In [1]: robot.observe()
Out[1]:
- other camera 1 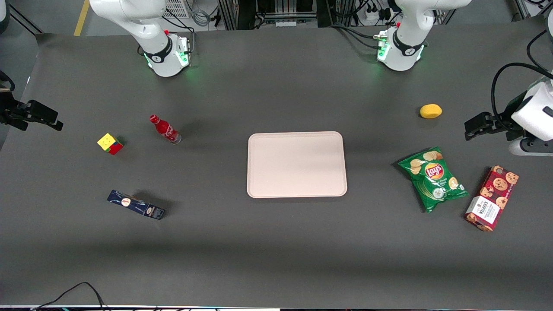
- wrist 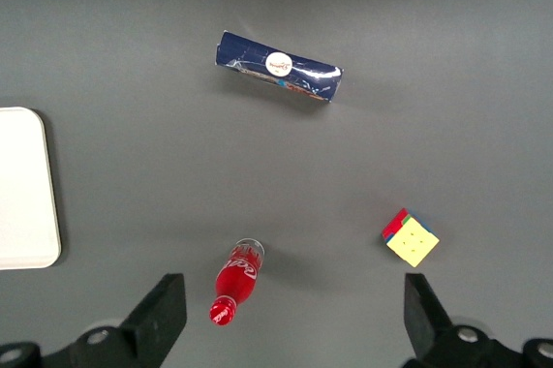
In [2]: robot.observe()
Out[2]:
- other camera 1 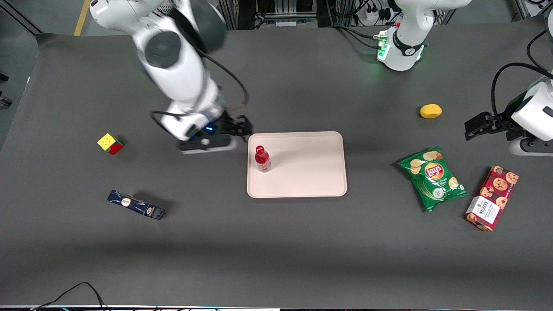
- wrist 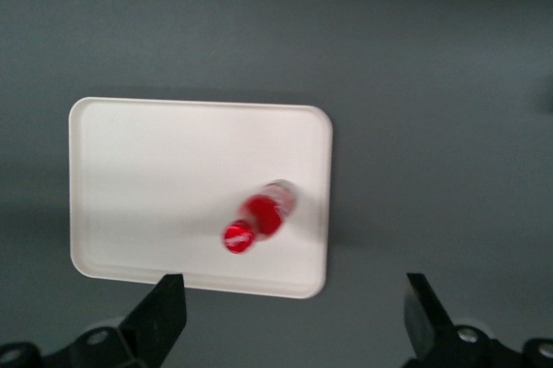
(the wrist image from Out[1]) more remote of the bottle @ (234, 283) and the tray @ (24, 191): The tray
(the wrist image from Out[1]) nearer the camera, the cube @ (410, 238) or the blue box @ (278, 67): The blue box
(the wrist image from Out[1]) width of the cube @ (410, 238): 8 centimetres
